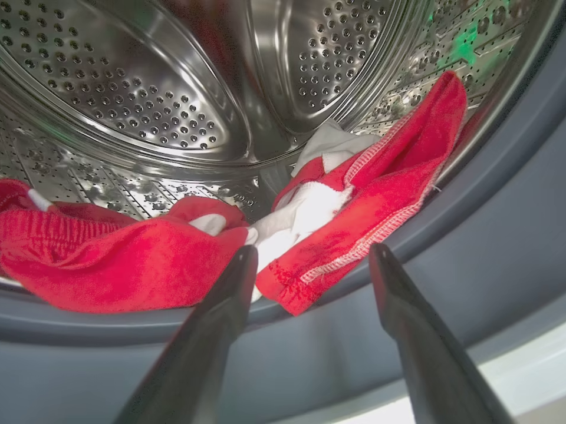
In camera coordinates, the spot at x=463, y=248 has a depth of 5.4 inches.
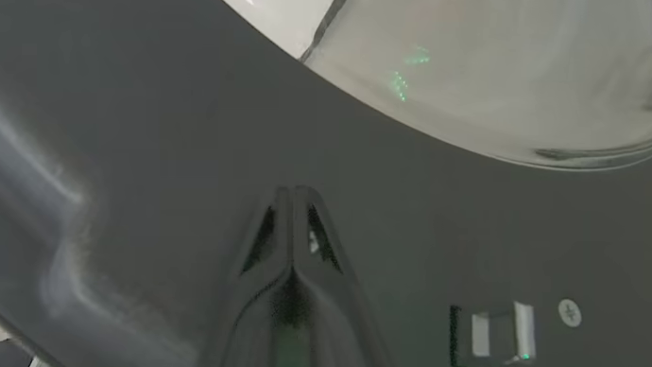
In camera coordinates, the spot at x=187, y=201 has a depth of 4.1 inches.
